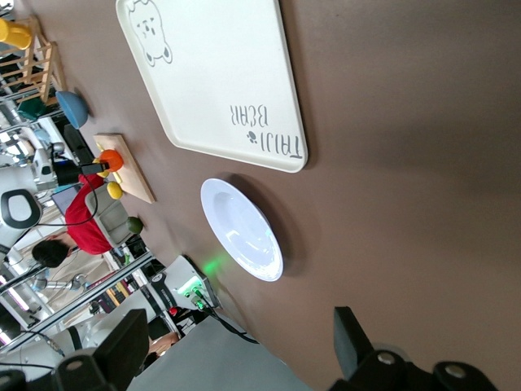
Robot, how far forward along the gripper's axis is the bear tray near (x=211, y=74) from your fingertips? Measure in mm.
306mm from the fingertips.
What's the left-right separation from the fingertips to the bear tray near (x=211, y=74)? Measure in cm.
Should be 5.9cm left.
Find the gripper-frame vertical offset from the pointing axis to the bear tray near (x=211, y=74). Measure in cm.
Move the gripper 19.9cm up.
